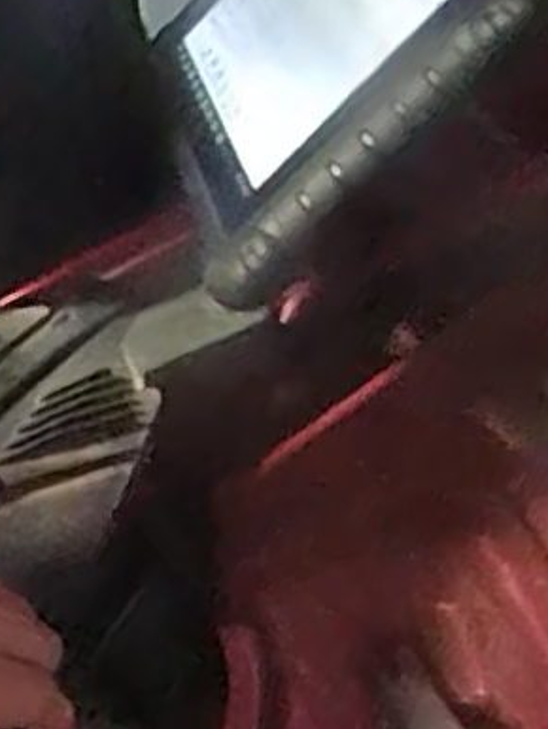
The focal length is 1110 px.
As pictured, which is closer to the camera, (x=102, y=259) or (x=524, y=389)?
(x=102, y=259)

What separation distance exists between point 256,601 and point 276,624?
18 mm

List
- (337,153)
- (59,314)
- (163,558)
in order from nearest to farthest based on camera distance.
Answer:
(337,153) < (59,314) < (163,558)

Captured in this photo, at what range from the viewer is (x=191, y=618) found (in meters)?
0.564

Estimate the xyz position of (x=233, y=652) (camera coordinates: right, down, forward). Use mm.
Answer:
(-21, 149, 565)

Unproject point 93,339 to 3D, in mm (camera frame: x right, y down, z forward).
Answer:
(-79, -11, 498)

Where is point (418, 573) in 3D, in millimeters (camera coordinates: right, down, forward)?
(78, 112, 589)

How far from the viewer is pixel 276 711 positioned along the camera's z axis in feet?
1.879

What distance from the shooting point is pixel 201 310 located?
0.516 m

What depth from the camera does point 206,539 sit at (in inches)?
21.84

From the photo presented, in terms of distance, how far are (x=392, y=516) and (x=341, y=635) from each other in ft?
0.226

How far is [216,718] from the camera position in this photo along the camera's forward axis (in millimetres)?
567

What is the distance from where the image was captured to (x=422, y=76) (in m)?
0.422

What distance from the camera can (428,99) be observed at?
0.415 metres

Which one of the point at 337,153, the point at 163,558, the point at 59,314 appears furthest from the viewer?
the point at 163,558

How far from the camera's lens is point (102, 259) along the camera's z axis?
522 mm

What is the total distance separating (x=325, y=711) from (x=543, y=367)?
216 mm

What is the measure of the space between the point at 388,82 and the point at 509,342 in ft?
0.651

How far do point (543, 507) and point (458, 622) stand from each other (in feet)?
0.259

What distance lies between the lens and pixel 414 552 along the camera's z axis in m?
0.589

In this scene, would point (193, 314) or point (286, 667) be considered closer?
point (193, 314)

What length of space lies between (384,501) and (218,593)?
0.100 meters
